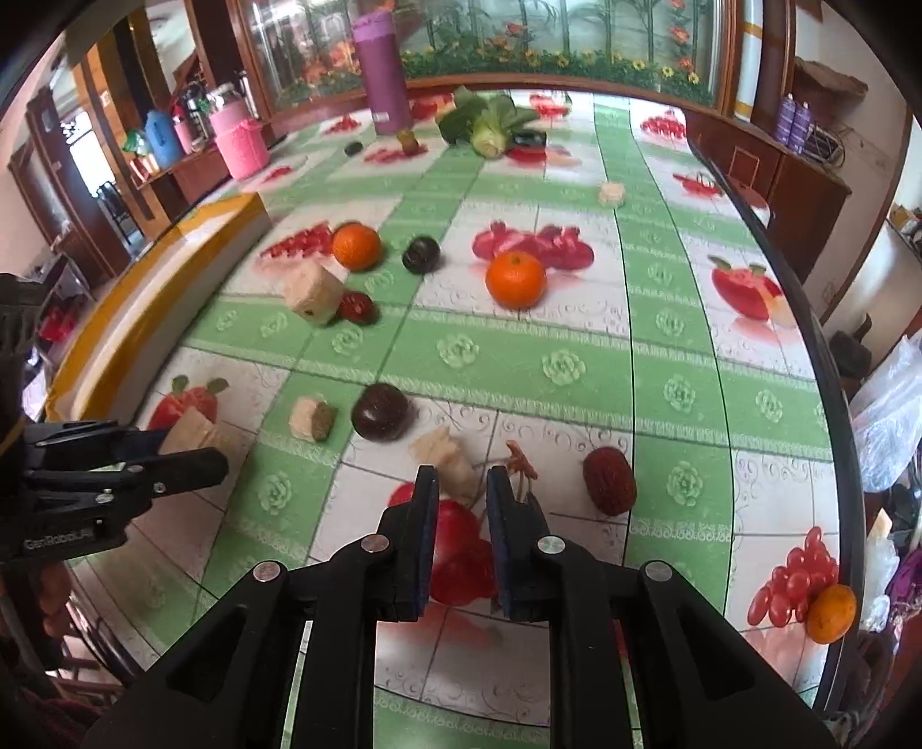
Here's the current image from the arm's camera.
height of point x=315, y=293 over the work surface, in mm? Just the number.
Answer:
30
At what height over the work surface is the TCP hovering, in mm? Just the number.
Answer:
22
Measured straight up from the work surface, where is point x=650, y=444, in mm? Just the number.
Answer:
0
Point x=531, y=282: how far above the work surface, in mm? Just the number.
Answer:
20
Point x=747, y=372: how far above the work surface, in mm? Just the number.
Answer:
0
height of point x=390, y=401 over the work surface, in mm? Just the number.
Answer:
18
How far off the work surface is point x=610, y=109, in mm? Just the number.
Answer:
32
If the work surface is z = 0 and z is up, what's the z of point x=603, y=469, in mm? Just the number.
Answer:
17
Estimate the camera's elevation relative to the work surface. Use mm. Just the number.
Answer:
149
